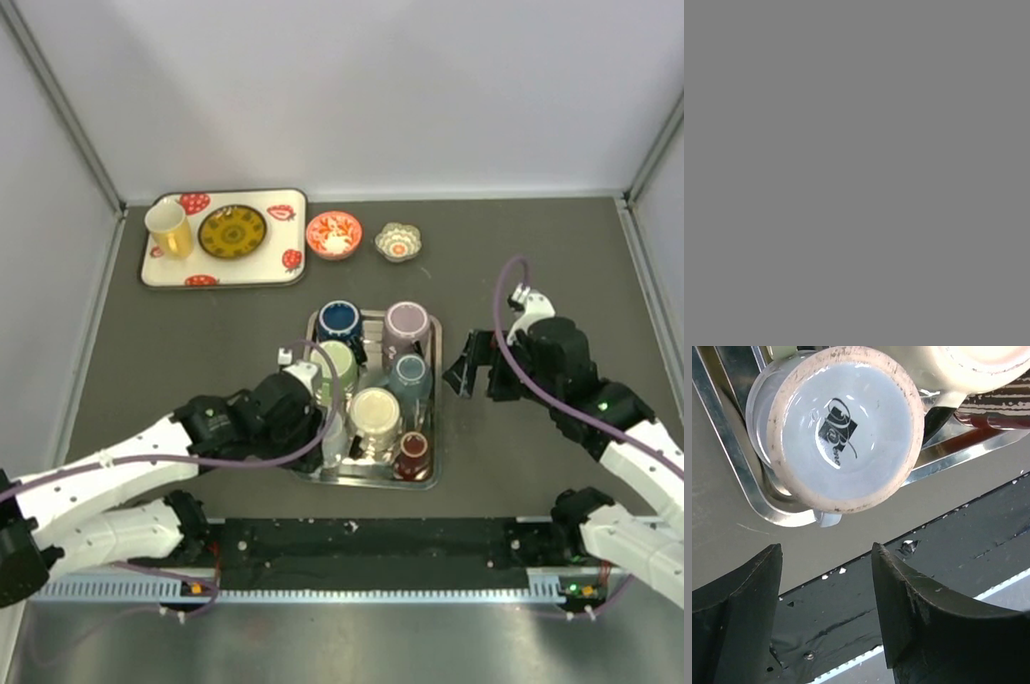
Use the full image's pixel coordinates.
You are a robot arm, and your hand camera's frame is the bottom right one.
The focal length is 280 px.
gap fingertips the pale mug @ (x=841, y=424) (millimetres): 69
